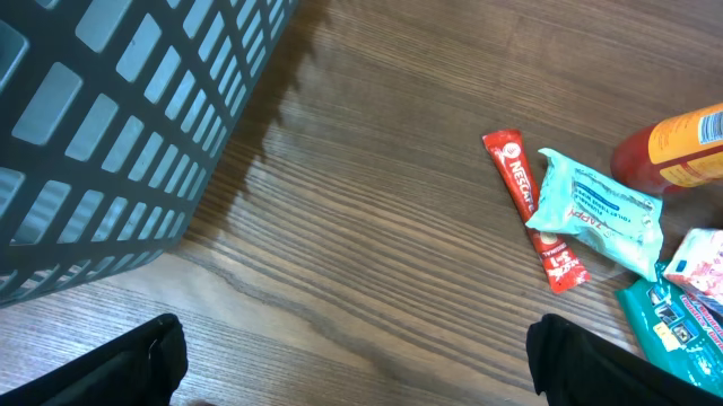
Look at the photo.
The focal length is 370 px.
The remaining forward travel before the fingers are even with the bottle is twenty centimetres.
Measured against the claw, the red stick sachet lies right.
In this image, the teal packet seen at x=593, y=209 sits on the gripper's right.
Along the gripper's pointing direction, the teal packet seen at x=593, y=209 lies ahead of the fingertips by twenty centimetres.
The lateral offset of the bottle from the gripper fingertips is twenty-four centimetres right.
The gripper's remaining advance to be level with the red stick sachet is nineteen centimetres.
